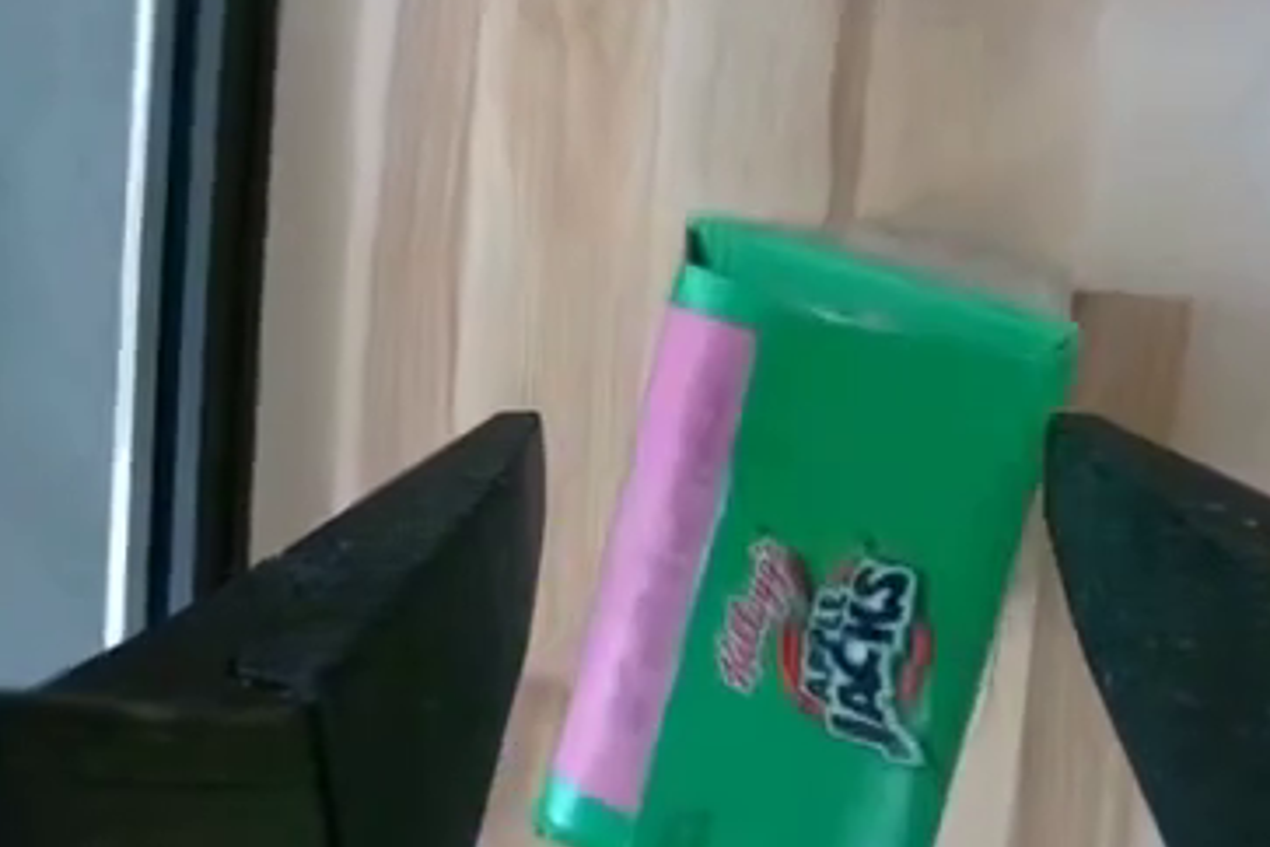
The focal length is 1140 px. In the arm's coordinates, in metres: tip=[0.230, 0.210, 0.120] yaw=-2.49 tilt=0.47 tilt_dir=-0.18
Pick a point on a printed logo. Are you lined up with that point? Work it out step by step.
Printed logo: at (851, 656)
Where the gripper would land: (807, 455)
Offset right in the image ≈ 0.005 m
Offset up in the image ≈ -0.020 m
Image right, in the arm's axes = (cos(yaw), sin(yaw)) = (cos(-2.49), sin(-2.49)) = (-0.795, -0.606)
Image up, in the arm's axes = (-sin(yaw), cos(yaw)) = (0.606, -0.795)
Move = offset right × image right + offset up × image up = 0.005 × (-0.795, -0.606) + (-0.020) × (0.606, -0.795) = (-0.016, 0.013) m
Goal = tip + move = (0.230, 0.210) + (-0.016, 0.013) = (0.214, 0.223) m
Distance to move = √((-0.016)² + 0.013²) = 0.021 m
Lined up (within 0.02 m)? 0.021 ≥ 0.02, so no
